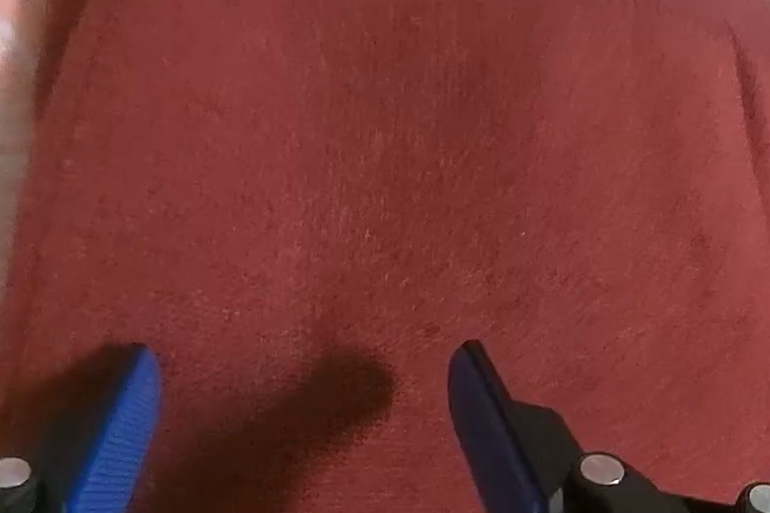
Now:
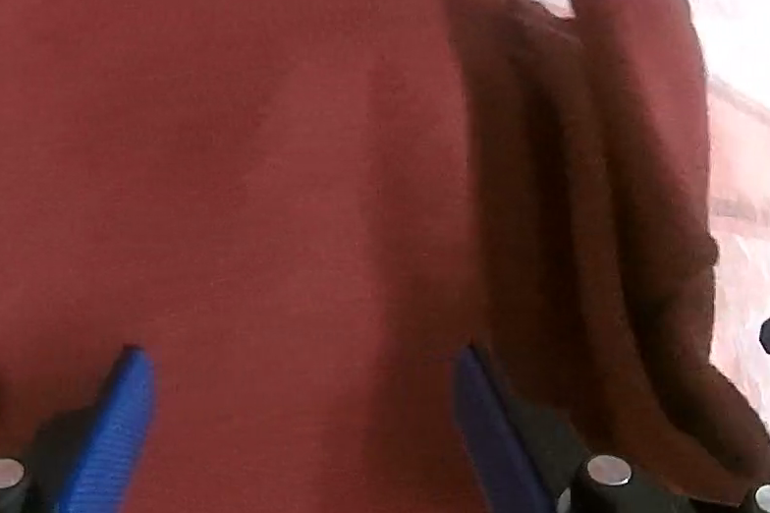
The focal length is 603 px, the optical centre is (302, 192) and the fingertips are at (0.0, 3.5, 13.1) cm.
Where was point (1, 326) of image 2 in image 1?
[275, 294]
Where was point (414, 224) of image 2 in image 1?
[654, 192]
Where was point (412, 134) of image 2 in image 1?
[648, 97]
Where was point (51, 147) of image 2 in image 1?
[317, 85]
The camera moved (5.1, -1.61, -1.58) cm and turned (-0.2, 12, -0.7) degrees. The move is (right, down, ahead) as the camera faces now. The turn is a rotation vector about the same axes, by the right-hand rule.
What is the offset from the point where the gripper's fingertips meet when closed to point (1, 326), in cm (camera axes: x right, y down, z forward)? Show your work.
Same point in image 1: (275, 294)
Lens distortion: too large to triangulate
Depth by eye ≈ 15.6 cm
Right of the camera ≈ -8.7 cm
Down from the camera ≈ 3.9 cm
From the fingertips = (right, down, depth) - fingertips = (-8.7, 3.9, 15.6) - (0.0, 3.5, 13.1) = (-8.7, 0.4, 2.5) cm
Is that point where the fingertips would close? no
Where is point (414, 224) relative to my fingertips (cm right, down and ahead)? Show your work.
Same point in image 1: (654, 192)
Lens distortion: too large to triangulate
Depth by eye ≈ 21.4 cm
Right of the camera = (x - centre x) × depth / focal length = (414 - 302) × 21.4 / 603 = 4.0 cm
Down from the camera = (y - centre y) × depth / focal length = (224 - 192) × 21.4 / 603 = 1.1 cm
From the fingertips = (right, down, depth) - fingertips = (4.0, 1.1, 21.4) - (0.0, 3.5, 13.1) = (4.0, -2.4, 8.3) cm
Is that point where the fingertips would close? no
